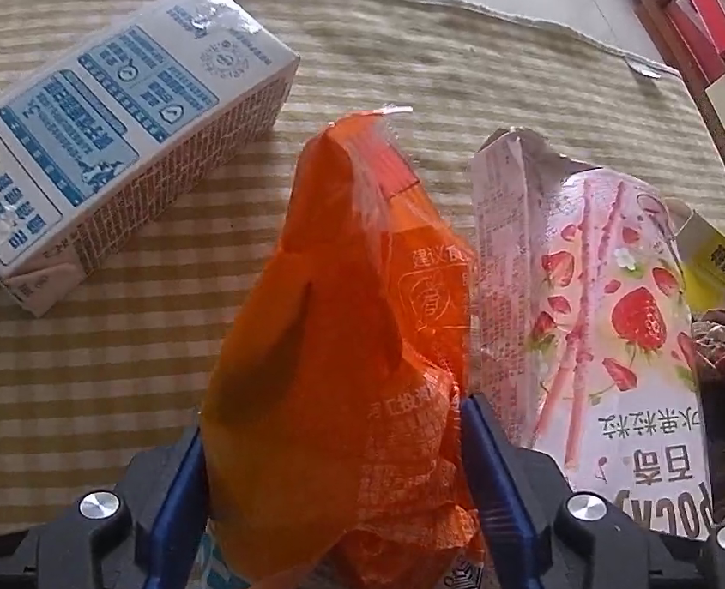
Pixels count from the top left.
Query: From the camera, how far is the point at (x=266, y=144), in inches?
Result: 7.3 inches
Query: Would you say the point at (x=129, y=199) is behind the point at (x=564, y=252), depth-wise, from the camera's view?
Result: Nope
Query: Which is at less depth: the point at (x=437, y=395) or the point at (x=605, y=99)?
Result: The point at (x=437, y=395)
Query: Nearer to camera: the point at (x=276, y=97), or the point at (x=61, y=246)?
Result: The point at (x=61, y=246)
